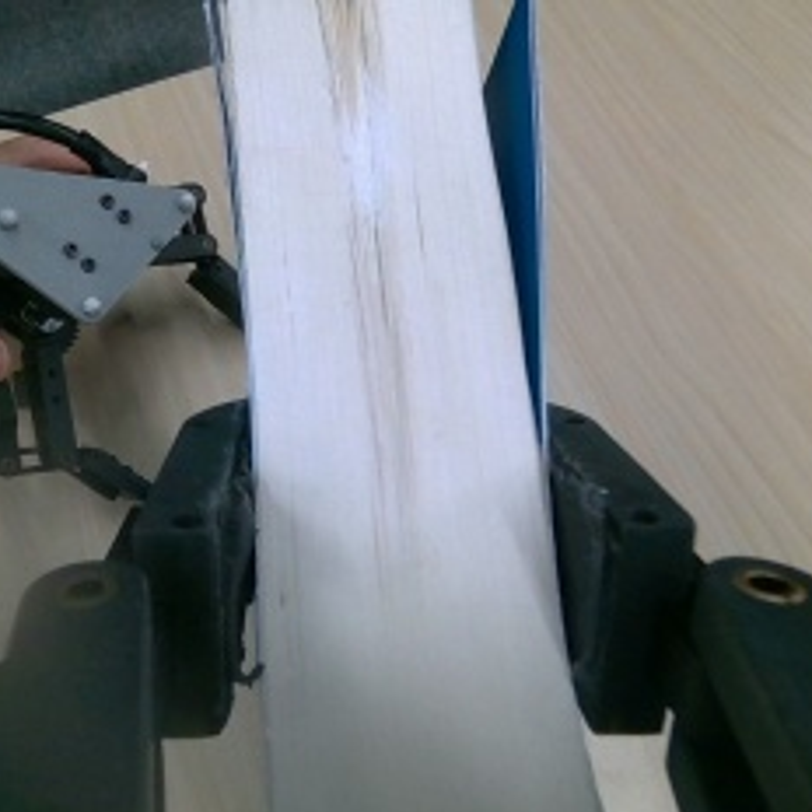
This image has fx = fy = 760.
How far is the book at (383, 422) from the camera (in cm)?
9.1
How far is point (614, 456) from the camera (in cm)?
8.8
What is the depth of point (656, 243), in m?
0.38
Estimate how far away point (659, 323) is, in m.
0.36
